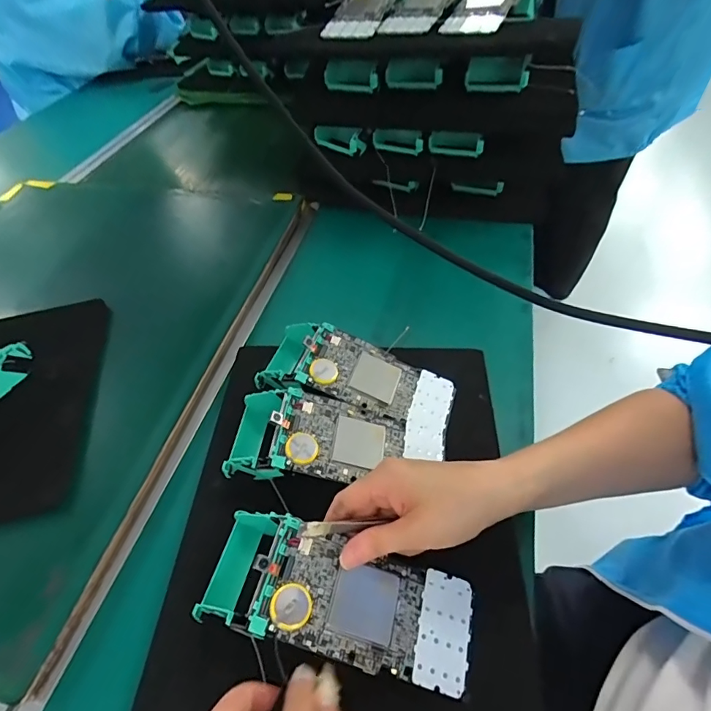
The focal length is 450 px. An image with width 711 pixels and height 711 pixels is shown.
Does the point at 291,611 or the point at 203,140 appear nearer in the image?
the point at 291,611

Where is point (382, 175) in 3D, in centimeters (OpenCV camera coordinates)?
(3.6, -24.4, 60.5)

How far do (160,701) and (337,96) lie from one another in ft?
2.11

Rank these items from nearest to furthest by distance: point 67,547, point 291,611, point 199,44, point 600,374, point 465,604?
1. point 291,611
2. point 465,604
3. point 67,547
4. point 199,44
5. point 600,374

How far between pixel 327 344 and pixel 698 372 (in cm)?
28.8

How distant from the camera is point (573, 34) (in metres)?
0.64

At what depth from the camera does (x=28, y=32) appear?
1.05 meters

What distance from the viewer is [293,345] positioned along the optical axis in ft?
1.49

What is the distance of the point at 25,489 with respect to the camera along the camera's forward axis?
368mm

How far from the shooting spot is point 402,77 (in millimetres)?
534

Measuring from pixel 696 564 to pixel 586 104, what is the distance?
3.342 ft

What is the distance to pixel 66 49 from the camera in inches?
42.66

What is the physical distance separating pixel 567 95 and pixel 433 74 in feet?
0.53

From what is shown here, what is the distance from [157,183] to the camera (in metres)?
1.19

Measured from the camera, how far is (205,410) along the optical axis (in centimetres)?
42.6

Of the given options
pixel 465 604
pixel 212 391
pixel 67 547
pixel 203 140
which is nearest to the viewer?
pixel 465 604

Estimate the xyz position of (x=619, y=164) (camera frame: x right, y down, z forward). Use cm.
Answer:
(69.4, -50.3, 117.2)

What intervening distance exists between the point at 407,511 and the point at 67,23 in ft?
4.46

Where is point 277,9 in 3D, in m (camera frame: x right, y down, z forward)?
(-0.155, -0.687, 0.885)

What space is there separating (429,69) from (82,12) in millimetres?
991

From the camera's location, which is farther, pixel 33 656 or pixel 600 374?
pixel 600 374

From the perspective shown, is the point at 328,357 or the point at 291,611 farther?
the point at 328,357

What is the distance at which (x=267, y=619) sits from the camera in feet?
0.86
